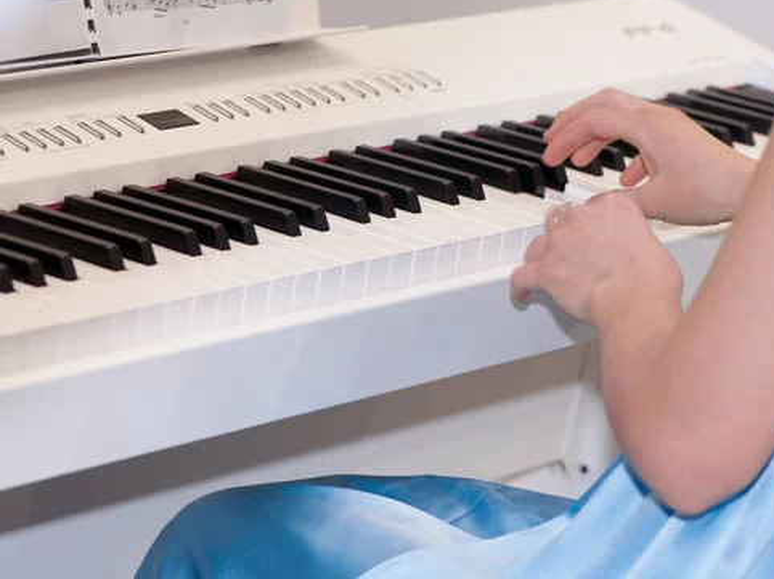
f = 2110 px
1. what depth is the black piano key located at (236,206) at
I'd say 127.1 cm.
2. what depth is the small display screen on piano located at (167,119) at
I'd say 135.1 cm.
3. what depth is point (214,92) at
I'd say 140.5 cm.
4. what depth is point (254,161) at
I'd say 134.7 cm.
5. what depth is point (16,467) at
I'd say 109.5 cm.
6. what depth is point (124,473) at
I'd say 150.6 cm.
